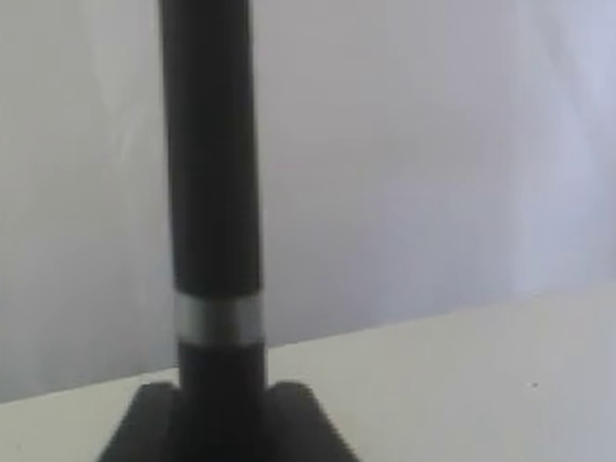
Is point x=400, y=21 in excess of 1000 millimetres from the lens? no
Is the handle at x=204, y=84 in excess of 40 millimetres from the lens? yes
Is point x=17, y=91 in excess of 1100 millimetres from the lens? no
